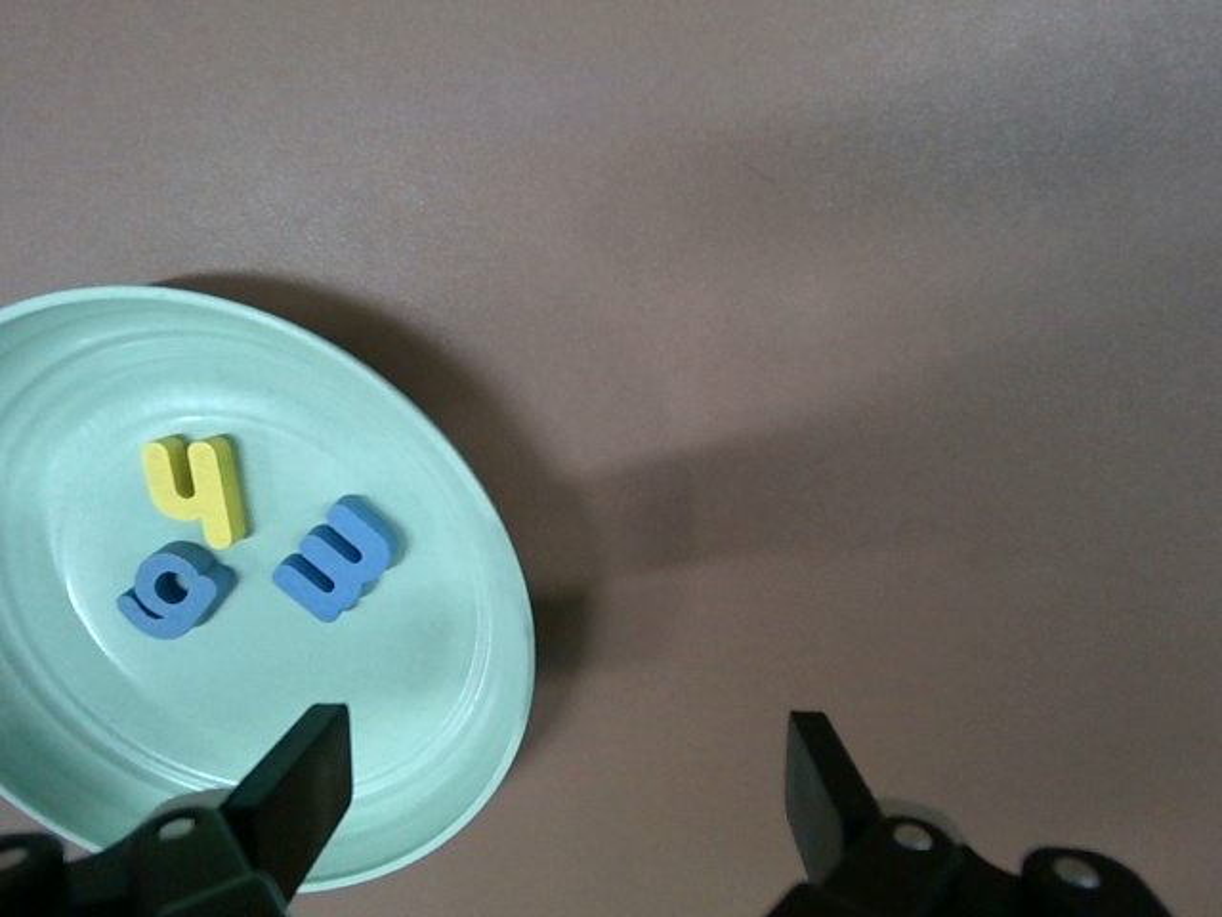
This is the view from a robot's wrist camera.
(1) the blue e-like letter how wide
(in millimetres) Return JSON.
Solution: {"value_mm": 24}
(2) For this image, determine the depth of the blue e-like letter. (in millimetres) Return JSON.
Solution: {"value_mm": 222}
